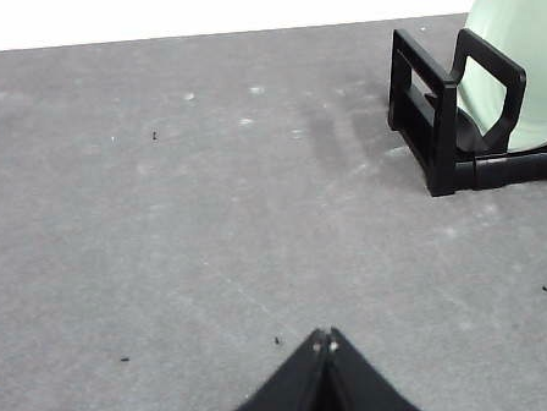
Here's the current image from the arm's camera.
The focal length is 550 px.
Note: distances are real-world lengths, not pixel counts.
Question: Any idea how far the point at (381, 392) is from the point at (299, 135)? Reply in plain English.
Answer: Between the point at (381, 392) and the point at (299, 135), the distance is 37.8 cm.

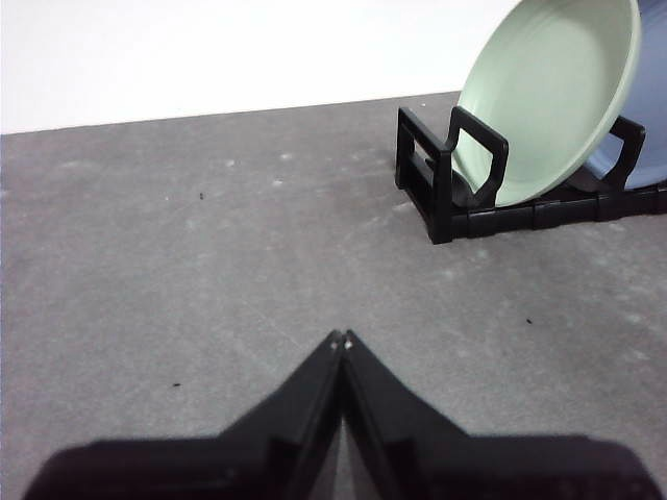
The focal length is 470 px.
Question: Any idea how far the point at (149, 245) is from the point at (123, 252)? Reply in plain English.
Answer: Between the point at (149, 245) and the point at (123, 252), the distance is 2.0 cm.

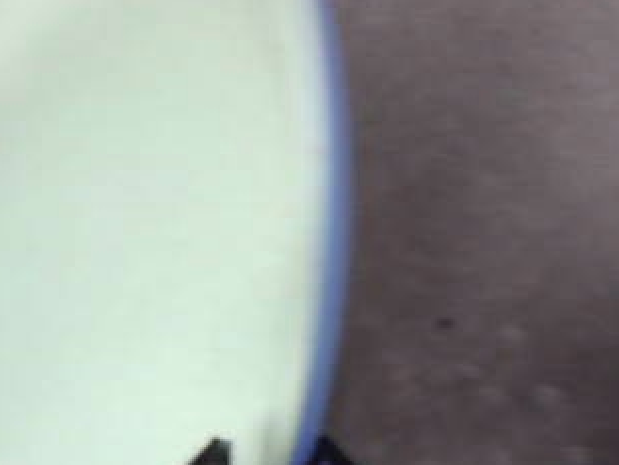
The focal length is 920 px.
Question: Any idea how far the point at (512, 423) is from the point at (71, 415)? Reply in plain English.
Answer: Between the point at (512, 423) and the point at (71, 415), the distance is 21.3 cm.

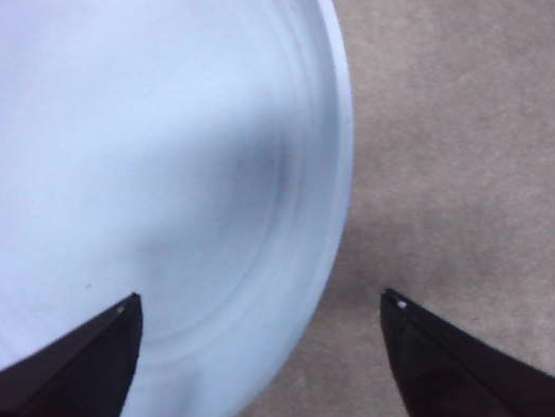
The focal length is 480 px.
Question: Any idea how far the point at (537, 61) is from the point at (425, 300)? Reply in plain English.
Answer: Between the point at (537, 61) and the point at (425, 300), the distance is 14.5 cm.

